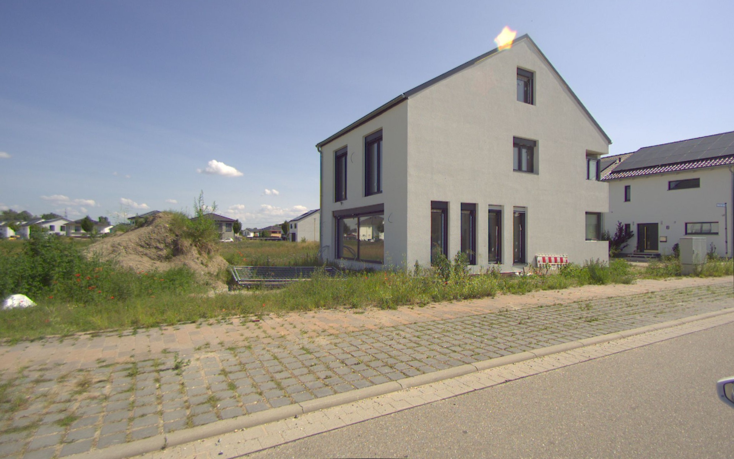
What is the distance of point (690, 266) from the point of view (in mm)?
14421

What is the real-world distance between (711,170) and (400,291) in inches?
1120

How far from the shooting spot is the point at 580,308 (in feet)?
23.6

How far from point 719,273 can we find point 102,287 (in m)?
20.0

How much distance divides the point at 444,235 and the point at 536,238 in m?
4.98

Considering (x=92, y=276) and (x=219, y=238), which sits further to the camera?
(x=219, y=238)

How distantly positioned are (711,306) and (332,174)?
14.5m

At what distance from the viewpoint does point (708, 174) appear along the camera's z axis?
2517cm

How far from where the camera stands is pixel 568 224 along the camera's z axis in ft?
56.5

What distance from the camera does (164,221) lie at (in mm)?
11151

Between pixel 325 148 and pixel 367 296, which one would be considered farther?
pixel 325 148

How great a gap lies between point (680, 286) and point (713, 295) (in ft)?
5.02

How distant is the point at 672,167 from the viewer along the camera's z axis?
26439 mm

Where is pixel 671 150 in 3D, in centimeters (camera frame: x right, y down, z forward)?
(2329, -605, 2908)

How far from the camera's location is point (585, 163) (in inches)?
723

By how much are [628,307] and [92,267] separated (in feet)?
37.5

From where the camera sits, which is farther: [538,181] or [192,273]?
[538,181]

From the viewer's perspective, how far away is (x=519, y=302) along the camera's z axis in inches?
302

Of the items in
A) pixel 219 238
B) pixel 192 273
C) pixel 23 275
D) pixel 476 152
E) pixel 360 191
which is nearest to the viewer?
pixel 23 275

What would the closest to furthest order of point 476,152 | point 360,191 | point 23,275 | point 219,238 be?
1. point 23,275
2. point 219,238
3. point 476,152
4. point 360,191

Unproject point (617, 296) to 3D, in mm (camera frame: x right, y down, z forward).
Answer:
(5614, 1402, 8532)

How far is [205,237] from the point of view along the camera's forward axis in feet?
38.4

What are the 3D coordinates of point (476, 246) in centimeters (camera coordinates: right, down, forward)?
(407, 51, 1442)
